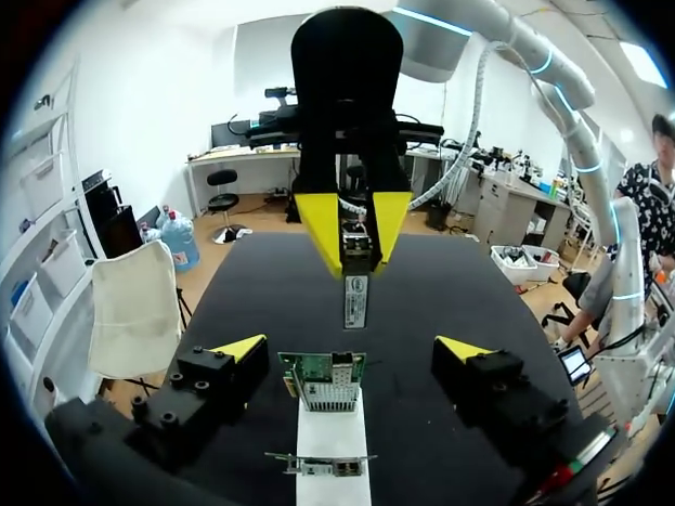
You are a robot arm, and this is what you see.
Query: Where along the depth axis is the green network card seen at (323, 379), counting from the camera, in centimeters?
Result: 17 cm
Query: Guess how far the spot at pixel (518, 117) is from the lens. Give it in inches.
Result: 77 in
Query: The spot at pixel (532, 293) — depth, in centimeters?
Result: 139 cm
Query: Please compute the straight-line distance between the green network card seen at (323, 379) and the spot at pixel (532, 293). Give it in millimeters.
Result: 2084 mm
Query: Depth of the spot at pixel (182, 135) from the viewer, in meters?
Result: 1.88 m
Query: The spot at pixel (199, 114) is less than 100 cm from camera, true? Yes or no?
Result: no
